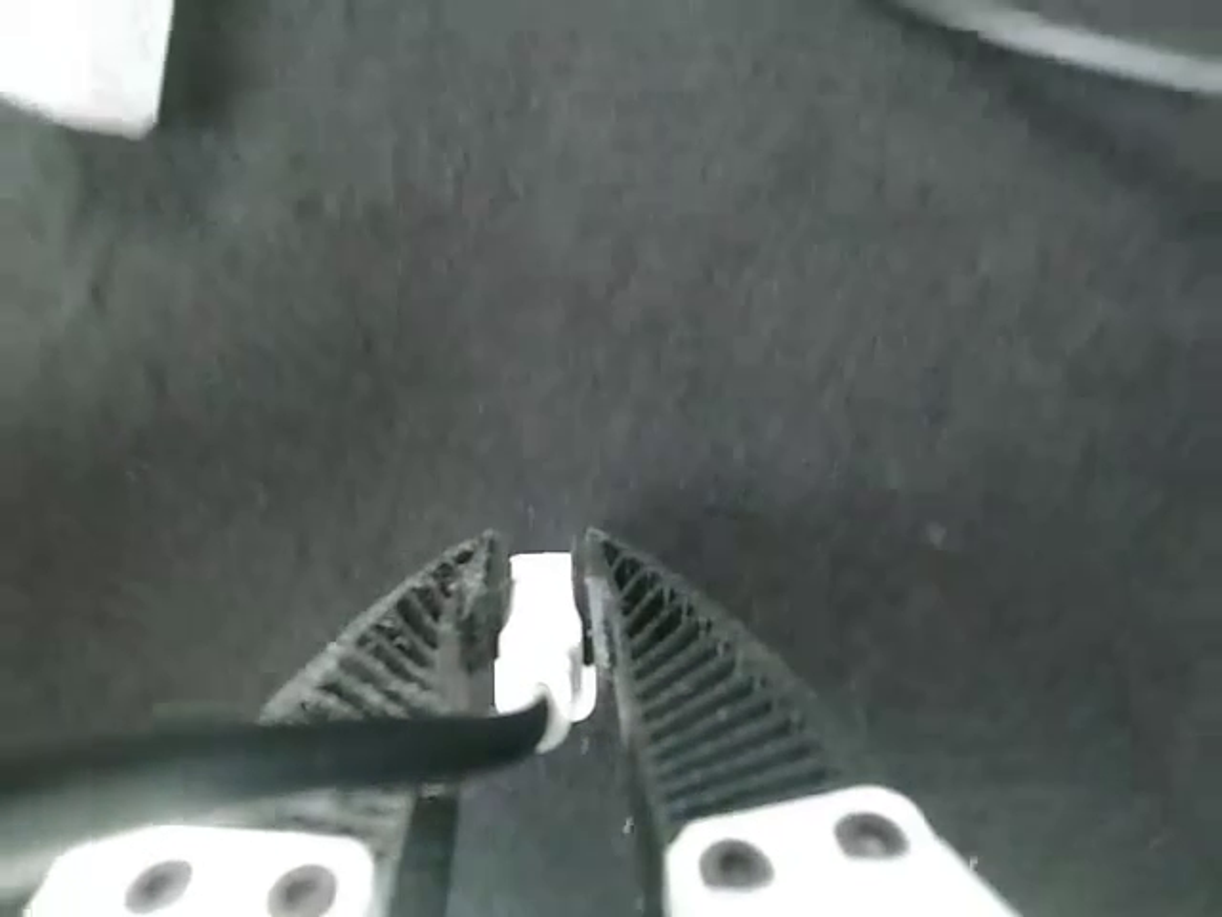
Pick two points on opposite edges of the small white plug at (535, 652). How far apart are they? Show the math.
Physical size ≈ 1.2 cm
Endpoints: (497, 652), (583, 652)
Size in pixels = 583 - 497 = 86 px
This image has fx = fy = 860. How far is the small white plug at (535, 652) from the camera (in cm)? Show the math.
Distance from the camera = focal length × physical size / size in pixels = 860 × 1.2 / 86 = 12.0 cm
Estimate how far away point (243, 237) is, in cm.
15.3
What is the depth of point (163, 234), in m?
0.15
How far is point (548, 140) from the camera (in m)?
0.15
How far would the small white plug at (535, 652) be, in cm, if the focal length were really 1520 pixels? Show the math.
Distance from the camera = focal length × physical size / size in pixels = 1520 × 1.2 / 86 = 21.2 cm
